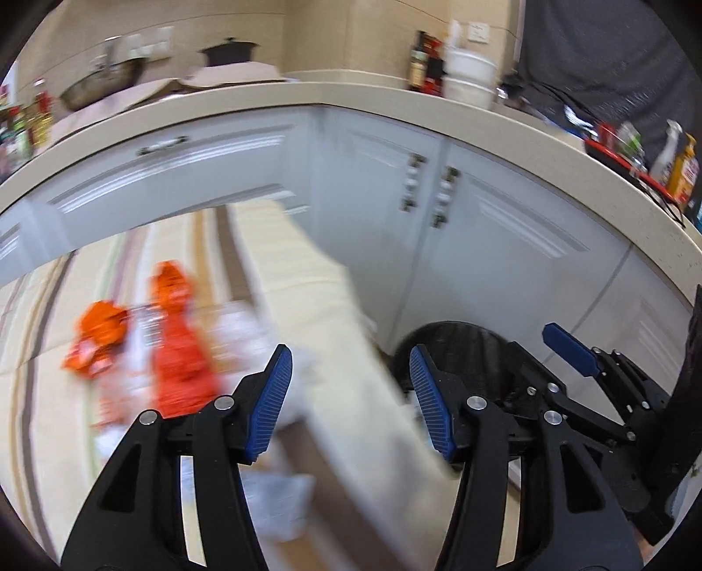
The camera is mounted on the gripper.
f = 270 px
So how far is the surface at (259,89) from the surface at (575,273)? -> 70.9 centimetres
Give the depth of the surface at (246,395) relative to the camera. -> 8.1 centimetres
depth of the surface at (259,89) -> 47.6 centimetres
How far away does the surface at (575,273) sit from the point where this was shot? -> 29.4 centimetres
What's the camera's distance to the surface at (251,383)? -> 8.8 centimetres
